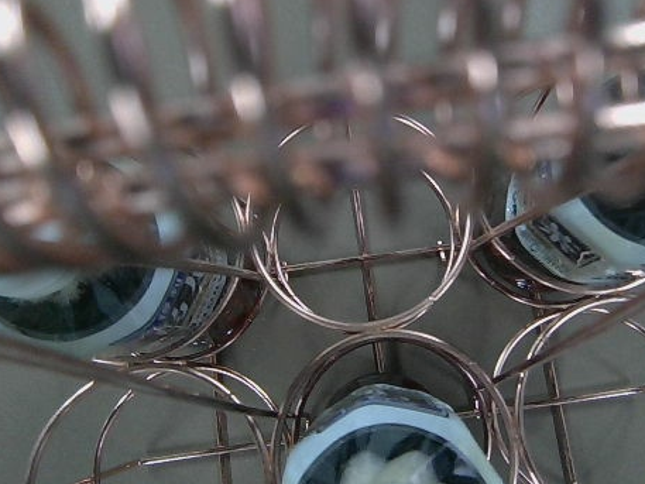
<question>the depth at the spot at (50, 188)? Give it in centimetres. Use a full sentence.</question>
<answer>The distance between the camera and the spot at (50, 188) comes out to 13.0 centimetres.</answer>
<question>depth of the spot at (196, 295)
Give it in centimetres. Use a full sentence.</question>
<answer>Judging by eye, the spot at (196, 295) is 22.1 centimetres from the camera.</answer>
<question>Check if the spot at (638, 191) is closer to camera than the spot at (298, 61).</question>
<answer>yes</answer>
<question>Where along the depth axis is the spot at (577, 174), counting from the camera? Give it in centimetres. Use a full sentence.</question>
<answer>The z-distance from the camera to the spot at (577, 174) is 15.9 centimetres.</answer>
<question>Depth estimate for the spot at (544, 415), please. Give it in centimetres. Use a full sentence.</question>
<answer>In camera coordinates, the spot at (544, 415) has a depth of 33.7 centimetres.</answer>
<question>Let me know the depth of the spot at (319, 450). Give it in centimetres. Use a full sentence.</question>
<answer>The distance between the lens and the spot at (319, 450) is 17.0 centimetres.</answer>
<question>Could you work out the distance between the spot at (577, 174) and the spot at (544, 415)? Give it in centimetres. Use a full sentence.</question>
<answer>The spot at (577, 174) and the spot at (544, 415) sit about 21.4 centimetres from each other.</answer>
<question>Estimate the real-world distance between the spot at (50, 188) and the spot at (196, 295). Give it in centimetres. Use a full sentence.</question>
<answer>The straight-line distance between the spot at (50, 188) and the spot at (196, 295) is 9.6 centimetres.</answer>
